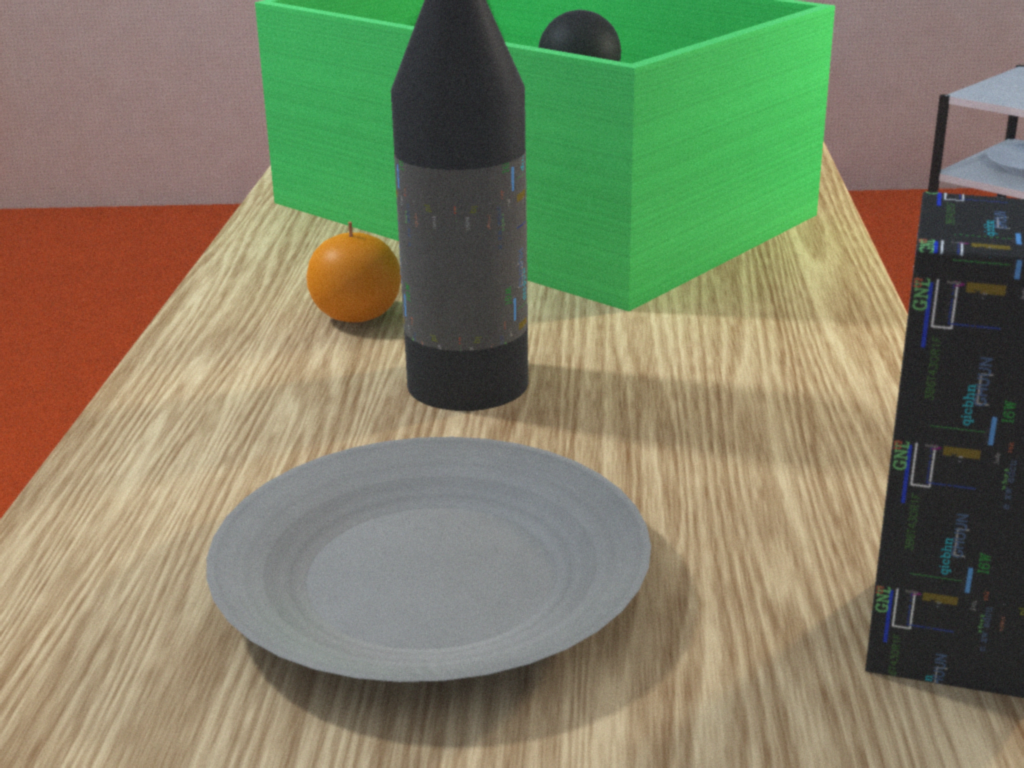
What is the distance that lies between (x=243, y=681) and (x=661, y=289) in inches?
19.10

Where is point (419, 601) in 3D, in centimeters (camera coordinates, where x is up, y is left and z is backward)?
(-10.2, 4.3, -63.6)

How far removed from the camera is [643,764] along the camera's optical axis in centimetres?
54.1

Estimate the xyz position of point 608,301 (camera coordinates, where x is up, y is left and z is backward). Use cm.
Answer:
(5.8, -6.8, -96.0)

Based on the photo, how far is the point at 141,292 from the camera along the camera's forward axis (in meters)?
3.298

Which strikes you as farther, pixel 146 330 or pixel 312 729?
pixel 146 330

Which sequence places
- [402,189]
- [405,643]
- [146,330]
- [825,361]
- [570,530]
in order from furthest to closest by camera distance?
[146,330], [825,361], [402,189], [570,530], [405,643]

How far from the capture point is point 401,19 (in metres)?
1.216

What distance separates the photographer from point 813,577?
656 mm

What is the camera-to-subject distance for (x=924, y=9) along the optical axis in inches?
145.14

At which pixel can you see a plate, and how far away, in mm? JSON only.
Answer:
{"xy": [428, 559], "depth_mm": 668}

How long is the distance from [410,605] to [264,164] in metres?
3.353

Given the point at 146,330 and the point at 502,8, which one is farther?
the point at 502,8

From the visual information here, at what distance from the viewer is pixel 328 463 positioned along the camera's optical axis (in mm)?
722

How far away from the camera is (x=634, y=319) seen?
93.8 centimetres

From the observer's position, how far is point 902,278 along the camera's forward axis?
3300mm

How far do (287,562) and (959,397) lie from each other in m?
0.323

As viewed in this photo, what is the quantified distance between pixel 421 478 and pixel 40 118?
11.122 ft
